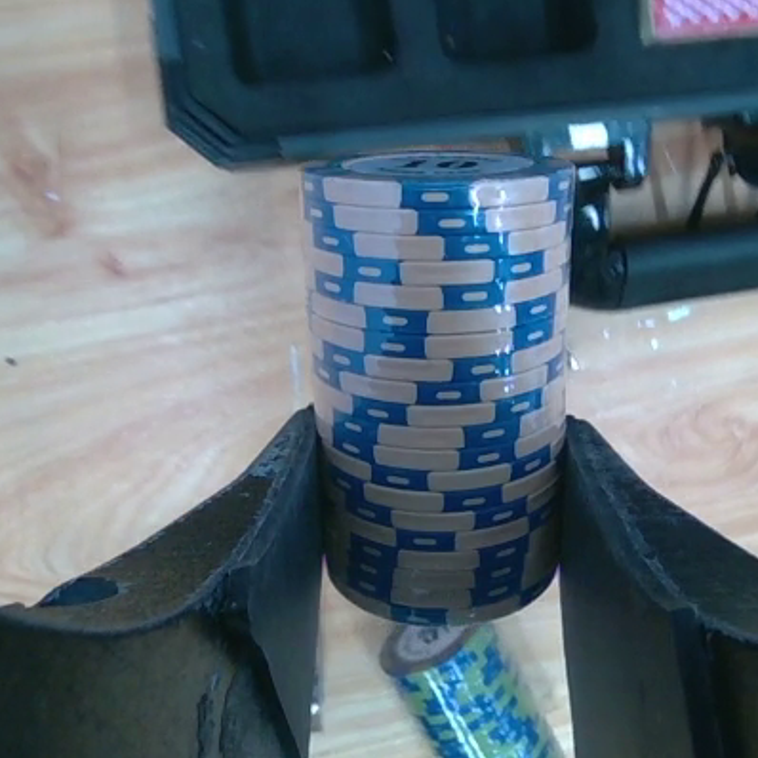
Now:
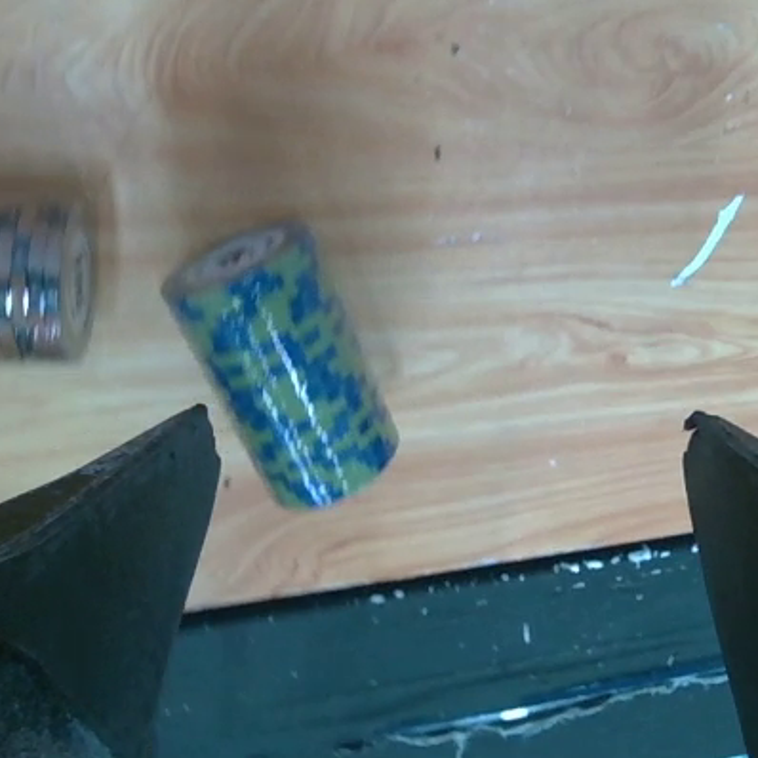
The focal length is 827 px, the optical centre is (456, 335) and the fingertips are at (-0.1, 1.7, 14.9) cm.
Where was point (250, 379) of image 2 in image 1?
[454, 733]
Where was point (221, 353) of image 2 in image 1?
[432, 714]
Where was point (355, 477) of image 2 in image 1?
out of view
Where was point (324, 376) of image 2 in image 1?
[510, 722]
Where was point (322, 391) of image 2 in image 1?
[510, 735]
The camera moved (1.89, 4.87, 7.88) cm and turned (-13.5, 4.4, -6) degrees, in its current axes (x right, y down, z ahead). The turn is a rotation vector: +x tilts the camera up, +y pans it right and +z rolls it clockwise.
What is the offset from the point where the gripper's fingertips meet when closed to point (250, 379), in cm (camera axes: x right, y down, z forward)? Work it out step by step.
In image 1: (454, 733)
Lens distortion: small
Without the rotation = (454, 733) rotated by (13.5, -4.4, 6) degrees = (364, 510)
Parallax in y = 510 − 379 = 131 px
Pixels from centre = 510 − 335 = 175 px
Depth = (focal length × move down − pixels from centre × move ahead) ÷ parallax = (827 × 4.87 − 175 × 7.88) ÷ 131 = (4027.49 − 1379) ÷ 131 = 2648.49 ÷ 131 = 20.2 cm
Right of the camera = (x − centre x) × depth ÷ focal length = (250 − 456) × 20.2 ÷ 827 = -5.0 cm
Down from the camera = (y − centre y) × depth ÷ focal length = (379 − 335) × 20.2 ÷ 827 = 1.1 cm
Offset = (right, down, depth) − fingertips = (-5.0, 1.1, 20.2) − (-0.1, 1.7, 14.9) = (-4.9, -0.6, 5.3) cm
Would the fingertips close on that exact spot? no
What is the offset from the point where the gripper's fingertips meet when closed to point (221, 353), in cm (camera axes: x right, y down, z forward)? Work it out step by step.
In image 1: (432, 714)
Lens distortion: small
Without the rotation = (432, 714) rotated by (13.5, -4.4, 6) degrees = (345, 492)
Parallax in y = 492 − 353 = 139 px
Pixels from centre = 492 − 335 = 157 px
Depth = (focal length × move down − pixels from centre × move ahead) ÷ parallax = (827 × 4.87 − 157 × 7.88) ÷ 139 = (4027.49 − 1237.16) ÷ 139 = 2790.33 ÷ 139 = 20.1 cm
Right of the camera = (x − centre x) × depth ÷ focal length = (221 − 456) × 20.1 ÷ 827 = -5.7 cm
Down from the camera = (y − centre y) × depth ÷ focal length = (353 − 335) × 20.1 ÷ 827 = 0.4 cm
Offset = (right, down, depth) − fingertips = (-5.7, 0.4, 20.1) − (-0.1, 1.7, 14.9) = (-5.6, -1.3, 5.2) cm
Would the fingertips close on that exact spot? no
